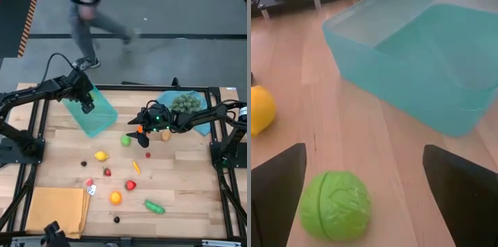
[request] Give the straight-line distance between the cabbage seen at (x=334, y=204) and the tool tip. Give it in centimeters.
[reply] 5.5
